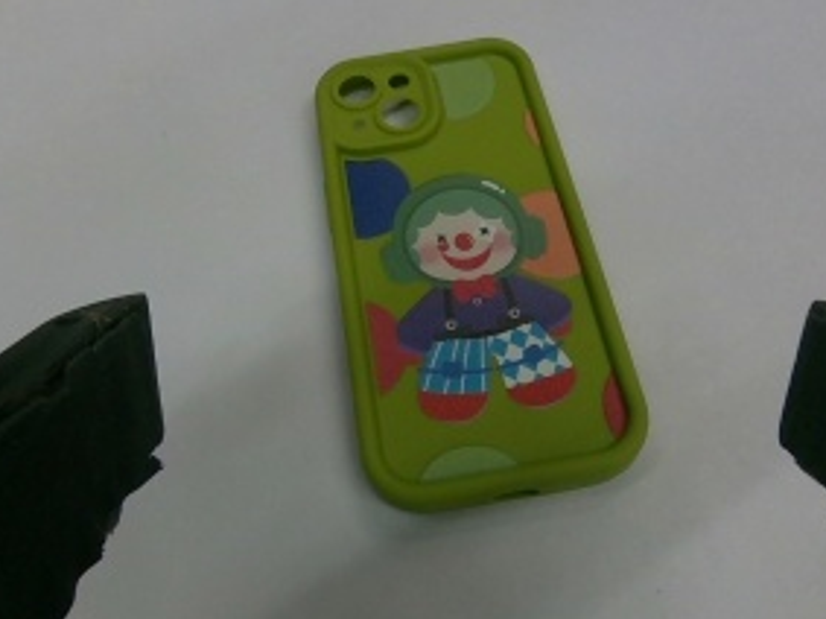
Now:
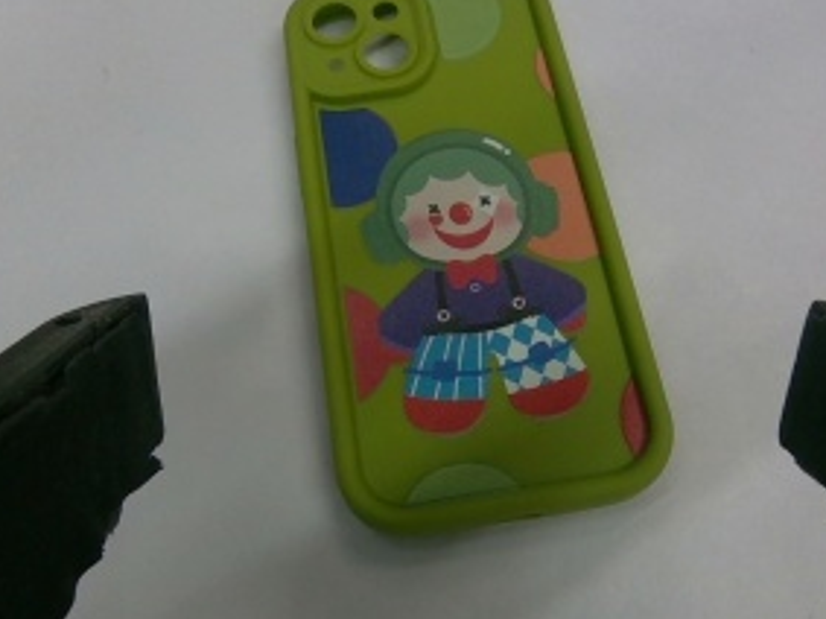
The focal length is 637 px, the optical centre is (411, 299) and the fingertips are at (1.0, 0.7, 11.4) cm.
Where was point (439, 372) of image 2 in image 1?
[447, 371]
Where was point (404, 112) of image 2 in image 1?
[415, 161]
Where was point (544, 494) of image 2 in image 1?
[538, 470]
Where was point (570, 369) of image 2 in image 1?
[559, 366]
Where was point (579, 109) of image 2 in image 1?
[562, 157]
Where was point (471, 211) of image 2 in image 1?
[473, 239]
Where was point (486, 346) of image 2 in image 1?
[488, 349]
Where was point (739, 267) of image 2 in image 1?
[705, 285]
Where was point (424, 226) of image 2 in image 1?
[433, 252]
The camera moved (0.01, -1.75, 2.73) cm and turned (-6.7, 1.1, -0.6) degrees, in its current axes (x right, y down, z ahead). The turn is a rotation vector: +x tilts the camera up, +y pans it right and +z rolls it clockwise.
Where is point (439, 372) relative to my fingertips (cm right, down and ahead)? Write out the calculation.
Match in image 1: (447, 371)
Lens distortion: small
With the camera's turn undone = (447, 371) rotated by (6.7, -1.1, 0.6) degrees = (434, 296)
Shift in y = 296 - 372 = -76 px
Pixels from centre = 296 - 299 = -3 px
Depth = (focal length * move down - pixels from centre * move ahead) / shift = (637 * (-1.75) - (-3) * 2.73) / (-76) = (-1114.75 - (-8.19)) / (-76) = -1106.56 / (-76) = 14.6 cm
Right of the camera = (x - centre x) * depth / focal length = (439 - 411) * 14.6 / 637 = 0.6 cm
Down from the camera = (y - centre y) * depth / focal length = (372 - 299) * 14.6 / 637 = 1.7 cm
Offset = (right, down, depth) - fingertips = (0.6, 1.7, 14.6) - (1.0, 0.7, 11.4) = (-0.4, 1.0, 3.2) cm
Would closing now pinch that exact spot? no
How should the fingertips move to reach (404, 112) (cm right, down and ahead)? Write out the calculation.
Match in image 1: (415, 161)
Lens distortion: small
With the camera's turn undone = (415, 161) rotated by (6.7, -1.1, 0.6) degrees = (405, 81)
Shift in y = 81 - 112 = -31 px
Pixels from centre = 81 - 299 = -218 px
Depth = (focal length * move down - pixels from centre * move ahead) / shift = (637 * (-1.75) - (-218) * 2.73) / (-31) = (-1114.75 - (-595.14)) / (-31) = -519.61 / (-31) = 16.8 cm
Right of the camera = (x - centre x) * depth / focal length = (404 - 411) * 16.8 / 637 = -0.2 cm
Down from the camera = (y - centre y) * depth / focal length = (112 - 299) * 16.8 / 637 = -4.9 cm
Offset = (right, down, depth) - fingertips = (-0.2, -4.9, 16.8) - (1.0, 0.7, 11.4) = (-1.2, -5.6, 5.4) cm
Would closing now pinch that exact spot? no
